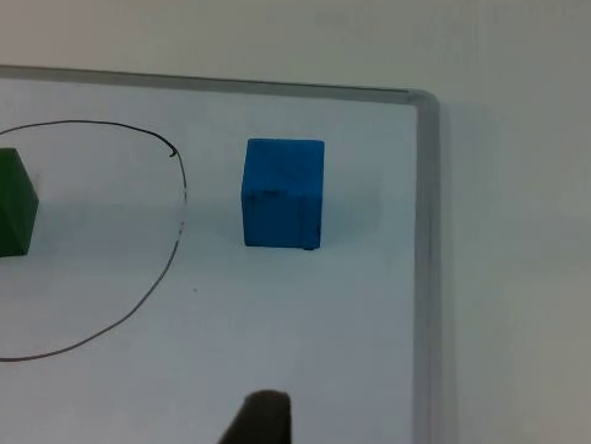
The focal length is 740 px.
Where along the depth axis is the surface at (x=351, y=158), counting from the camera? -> Around 539 mm.
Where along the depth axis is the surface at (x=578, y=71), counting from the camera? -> Around 600 mm.
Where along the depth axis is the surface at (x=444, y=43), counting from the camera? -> Around 632 mm.
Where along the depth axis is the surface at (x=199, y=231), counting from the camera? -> Around 497 mm.
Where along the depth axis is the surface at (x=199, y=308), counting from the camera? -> Around 455 mm.
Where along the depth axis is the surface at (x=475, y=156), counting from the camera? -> Around 538 mm.
